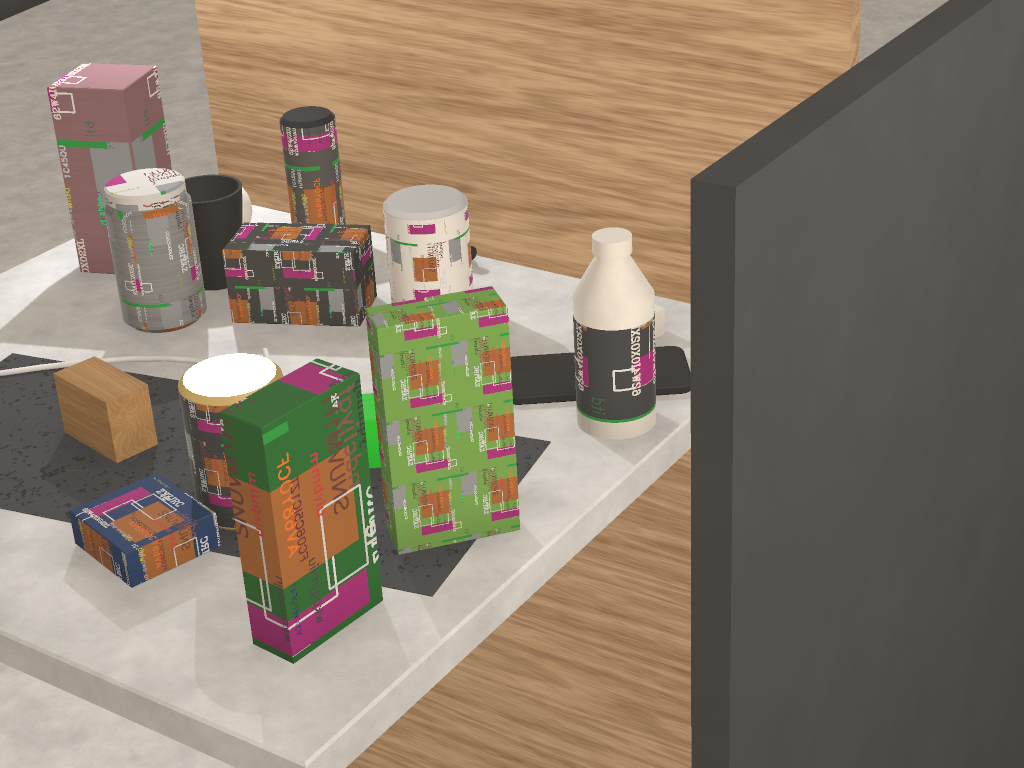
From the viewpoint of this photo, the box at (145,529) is 1.20 m away.
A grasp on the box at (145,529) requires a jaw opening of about 0.08 m.
